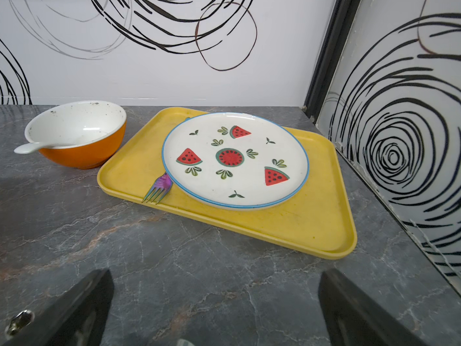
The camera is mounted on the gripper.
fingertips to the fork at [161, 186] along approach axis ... 6.6 inches
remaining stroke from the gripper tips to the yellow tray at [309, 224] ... 5.0 inches
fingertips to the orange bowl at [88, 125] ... 12.7 inches
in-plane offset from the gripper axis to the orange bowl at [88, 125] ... Left 7.7 inches; down 0.9 inches
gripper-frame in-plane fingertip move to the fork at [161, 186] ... Left 2.7 inches; down 2.7 inches
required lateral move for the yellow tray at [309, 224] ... Right
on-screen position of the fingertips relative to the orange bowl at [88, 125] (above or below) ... Below
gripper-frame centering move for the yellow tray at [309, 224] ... Right 4.1 inches; down 3.4 inches
